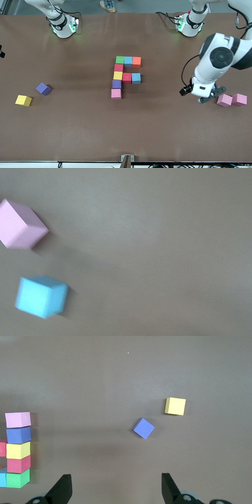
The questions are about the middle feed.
The loose light blue block near (41,296) — how wide is it in reality? Roughly is fine. Reply in plain English.
=> The loose light blue block near (41,296) has a width of 91 mm.
Depth of the loose light blue block near (41,296) from the viewer? Roughly is fine. Reply in plain English.
=> The z-distance from the camera to the loose light blue block near (41,296) is 389 mm.
